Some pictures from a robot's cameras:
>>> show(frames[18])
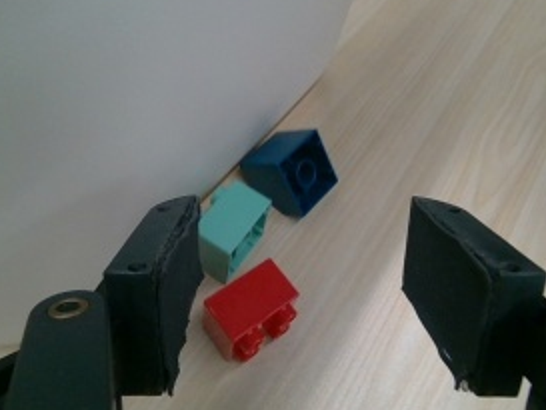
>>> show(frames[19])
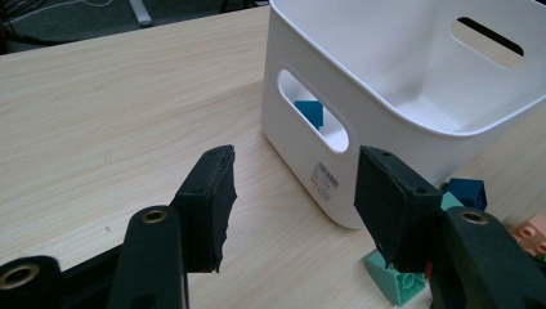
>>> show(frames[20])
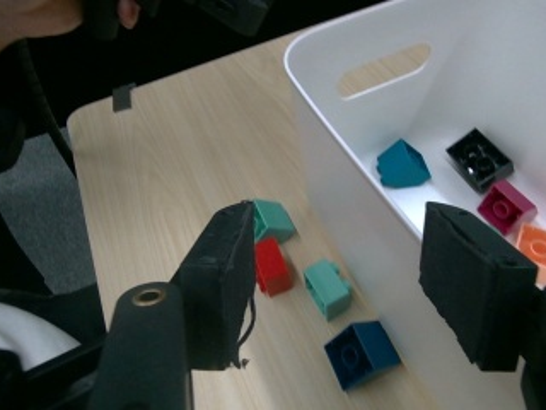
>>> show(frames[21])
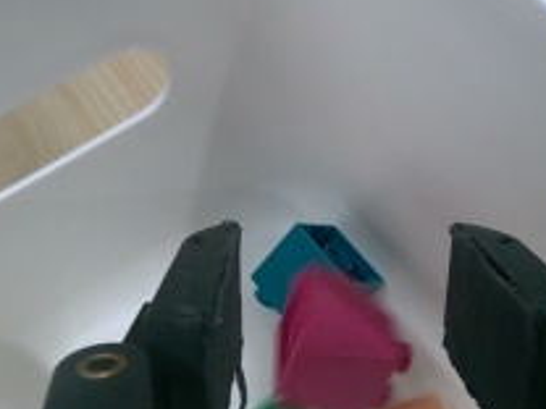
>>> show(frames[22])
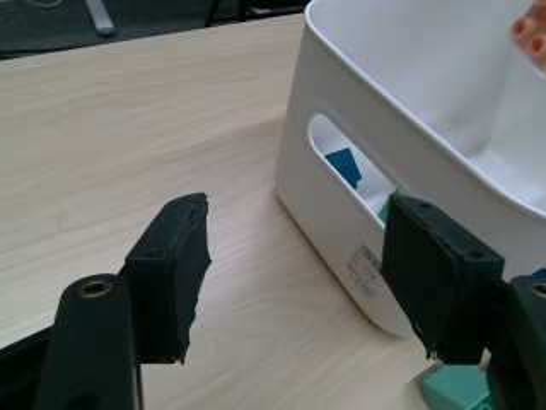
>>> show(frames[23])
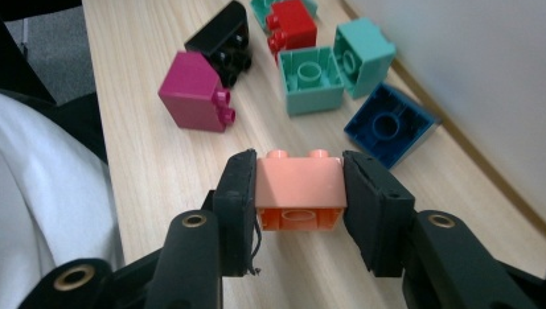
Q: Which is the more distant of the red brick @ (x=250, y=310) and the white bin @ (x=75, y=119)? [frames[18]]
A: That's the red brick.
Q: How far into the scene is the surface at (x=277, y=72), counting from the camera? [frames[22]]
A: Maybe 16.6 inches.
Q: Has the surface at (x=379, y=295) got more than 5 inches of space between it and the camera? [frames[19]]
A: Yep.
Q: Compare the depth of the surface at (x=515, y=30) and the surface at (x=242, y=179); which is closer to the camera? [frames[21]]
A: That would be the surface at (x=515, y=30).
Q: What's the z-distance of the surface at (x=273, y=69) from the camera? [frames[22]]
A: Roughly 16.7 inches from the viewpoint.
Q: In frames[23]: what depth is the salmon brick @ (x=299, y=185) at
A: Close to 3.7 inches.
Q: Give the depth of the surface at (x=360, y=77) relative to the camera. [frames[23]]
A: It's roughly 6.2 inches from the lens.
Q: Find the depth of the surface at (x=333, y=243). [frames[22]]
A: 9.6 inches, roughly.
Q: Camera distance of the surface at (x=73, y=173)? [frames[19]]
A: About 10.5 inches from the camera.
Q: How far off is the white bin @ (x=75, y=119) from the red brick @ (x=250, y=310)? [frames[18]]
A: roughly 3.6 inches
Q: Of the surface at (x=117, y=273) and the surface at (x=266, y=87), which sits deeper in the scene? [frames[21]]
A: The surface at (x=117, y=273) is the more distant one.
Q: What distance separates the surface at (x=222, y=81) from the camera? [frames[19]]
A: Approximately 14.6 inches.
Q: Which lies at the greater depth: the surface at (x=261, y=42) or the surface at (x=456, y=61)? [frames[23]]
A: The surface at (x=261, y=42) is the more distant one.
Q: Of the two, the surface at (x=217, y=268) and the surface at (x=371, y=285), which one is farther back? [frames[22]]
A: The surface at (x=217, y=268) is more distant.
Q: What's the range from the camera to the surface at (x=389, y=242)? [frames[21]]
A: About 8.0 inches from the camera.
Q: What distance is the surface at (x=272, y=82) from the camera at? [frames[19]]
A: 9.6 inches, roughly.
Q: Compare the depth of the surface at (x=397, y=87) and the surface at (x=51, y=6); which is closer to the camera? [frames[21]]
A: I'd say the surface at (x=51, y=6).
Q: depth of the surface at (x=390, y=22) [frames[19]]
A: The camera is 13.3 inches from the surface at (x=390, y=22).
